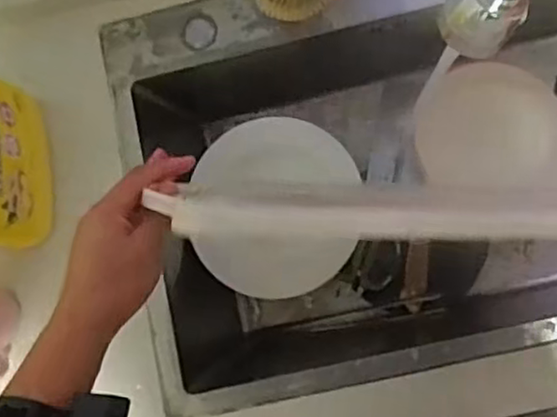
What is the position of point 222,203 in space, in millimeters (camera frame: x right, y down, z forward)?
(-65, -7, 806)

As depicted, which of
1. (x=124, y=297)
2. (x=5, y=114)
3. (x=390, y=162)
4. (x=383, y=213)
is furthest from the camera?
(x=390, y=162)

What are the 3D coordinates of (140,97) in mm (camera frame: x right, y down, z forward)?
(-155, -128, 760)

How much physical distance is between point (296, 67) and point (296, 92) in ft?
0.125

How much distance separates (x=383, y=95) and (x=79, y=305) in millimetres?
542

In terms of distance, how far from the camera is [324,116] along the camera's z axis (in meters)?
0.915

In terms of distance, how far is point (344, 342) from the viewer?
2.913 ft

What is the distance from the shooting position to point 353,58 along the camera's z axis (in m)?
0.907

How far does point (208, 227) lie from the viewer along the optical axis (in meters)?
0.803

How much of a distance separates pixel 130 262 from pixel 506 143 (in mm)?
497

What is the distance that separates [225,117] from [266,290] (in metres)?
0.272

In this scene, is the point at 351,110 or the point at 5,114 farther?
the point at 351,110

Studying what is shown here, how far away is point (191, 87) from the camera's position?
2.985 ft

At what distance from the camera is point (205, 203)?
80.4cm

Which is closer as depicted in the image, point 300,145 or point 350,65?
point 300,145

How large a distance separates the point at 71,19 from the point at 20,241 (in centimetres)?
27.2

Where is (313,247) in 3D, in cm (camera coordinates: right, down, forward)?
(4.4, 4.7, 79.7)

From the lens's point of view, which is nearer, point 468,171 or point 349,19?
point 349,19

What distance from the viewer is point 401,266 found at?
844 mm

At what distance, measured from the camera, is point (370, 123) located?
0.889 metres

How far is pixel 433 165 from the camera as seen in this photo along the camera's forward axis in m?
0.836

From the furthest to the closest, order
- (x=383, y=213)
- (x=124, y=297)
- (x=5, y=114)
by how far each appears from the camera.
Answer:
(x=383, y=213) > (x=5, y=114) > (x=124, y=297)

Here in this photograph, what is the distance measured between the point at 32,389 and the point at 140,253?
118 mm
